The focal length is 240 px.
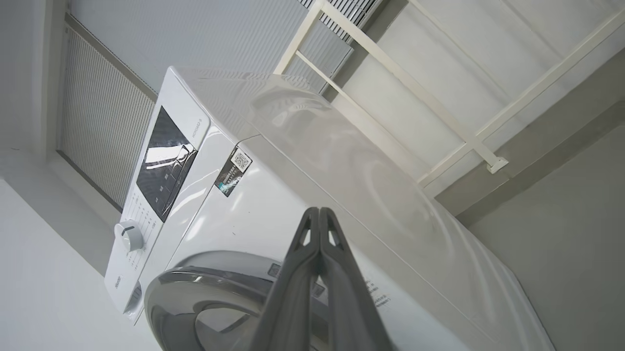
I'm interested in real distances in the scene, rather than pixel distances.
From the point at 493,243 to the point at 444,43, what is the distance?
2.343 feet

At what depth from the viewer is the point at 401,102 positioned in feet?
3.23

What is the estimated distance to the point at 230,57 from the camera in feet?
3.53

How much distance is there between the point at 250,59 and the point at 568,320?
127.1 centimetres

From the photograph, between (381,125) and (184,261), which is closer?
(184,261)

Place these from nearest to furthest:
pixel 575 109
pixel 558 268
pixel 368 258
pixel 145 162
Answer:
1. pixel 368 258
2. pixel 145 162
3. pixel 558 268
4. pixel 575 109

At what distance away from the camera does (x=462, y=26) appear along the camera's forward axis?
83.7 centimetres

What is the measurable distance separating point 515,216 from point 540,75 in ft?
1.63

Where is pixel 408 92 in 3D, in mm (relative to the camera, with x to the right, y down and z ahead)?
(376, -326, 959)

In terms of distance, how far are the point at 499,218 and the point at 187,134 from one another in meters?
0.98

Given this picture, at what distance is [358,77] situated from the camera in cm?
100.6

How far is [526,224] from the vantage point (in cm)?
73.2

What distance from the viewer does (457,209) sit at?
3.073 feet

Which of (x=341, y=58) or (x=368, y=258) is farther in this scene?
(x=341, y=58)

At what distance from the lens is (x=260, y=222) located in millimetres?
299

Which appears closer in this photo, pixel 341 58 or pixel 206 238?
pixel 206 238

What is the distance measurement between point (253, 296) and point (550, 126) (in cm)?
111.4

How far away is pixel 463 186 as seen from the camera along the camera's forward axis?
3.365 feet

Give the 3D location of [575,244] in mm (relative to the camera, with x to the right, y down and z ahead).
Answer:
(644, 171, 571)

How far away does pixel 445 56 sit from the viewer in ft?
2.91

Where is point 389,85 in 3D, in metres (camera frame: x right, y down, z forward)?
(0.308, -0.362, 0.977)

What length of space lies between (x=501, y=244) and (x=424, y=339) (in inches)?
25.51

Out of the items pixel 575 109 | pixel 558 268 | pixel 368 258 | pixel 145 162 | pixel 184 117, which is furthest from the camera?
pixel 575 109
